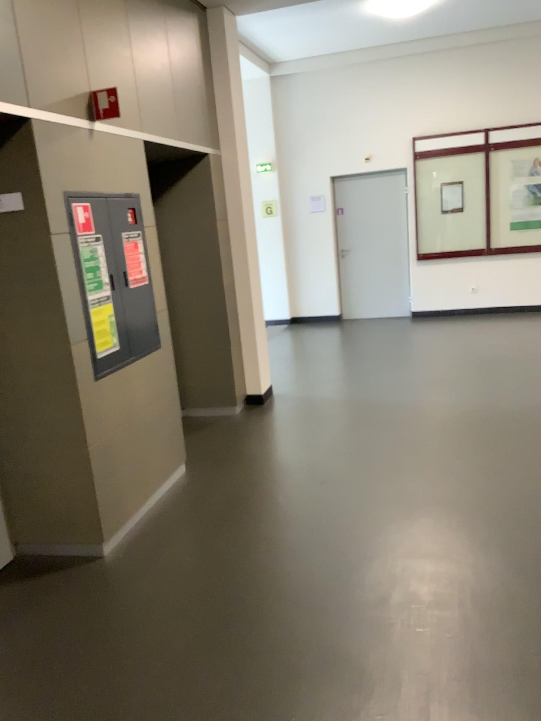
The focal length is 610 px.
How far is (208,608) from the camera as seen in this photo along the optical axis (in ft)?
8.34

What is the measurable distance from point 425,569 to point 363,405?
91.4 inches

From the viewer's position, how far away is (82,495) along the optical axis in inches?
117

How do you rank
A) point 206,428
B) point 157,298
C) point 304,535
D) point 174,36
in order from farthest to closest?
point 206,428, point 174,36, point 157,298, point 304,535

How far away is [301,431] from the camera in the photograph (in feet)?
14.8

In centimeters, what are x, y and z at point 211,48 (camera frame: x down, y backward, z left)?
(-229, -454, 43)

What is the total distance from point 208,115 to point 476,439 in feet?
10.0

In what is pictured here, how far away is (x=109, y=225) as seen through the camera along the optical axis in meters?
3.17

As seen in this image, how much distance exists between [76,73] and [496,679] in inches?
121

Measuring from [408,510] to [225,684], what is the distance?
4.72 feet

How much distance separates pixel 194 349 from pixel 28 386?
2122 millimetres

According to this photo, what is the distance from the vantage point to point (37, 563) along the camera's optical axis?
3.00 m

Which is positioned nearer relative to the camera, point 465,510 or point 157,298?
point 465,510

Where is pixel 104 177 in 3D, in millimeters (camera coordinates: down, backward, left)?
(-900, -3111, 848)

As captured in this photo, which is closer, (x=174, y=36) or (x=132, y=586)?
(x=132, y=586)

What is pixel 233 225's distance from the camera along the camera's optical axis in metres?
4.90

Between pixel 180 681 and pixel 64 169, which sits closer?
pixel 180 681

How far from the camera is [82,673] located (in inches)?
88.7

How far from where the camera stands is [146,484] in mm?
3480

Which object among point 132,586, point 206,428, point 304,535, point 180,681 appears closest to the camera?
point 180,681

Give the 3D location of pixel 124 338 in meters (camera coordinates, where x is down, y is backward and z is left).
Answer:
(-0.08, -3.30, 0.79)

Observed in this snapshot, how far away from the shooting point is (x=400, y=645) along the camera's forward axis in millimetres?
2232

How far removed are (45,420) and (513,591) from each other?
223 centimetres
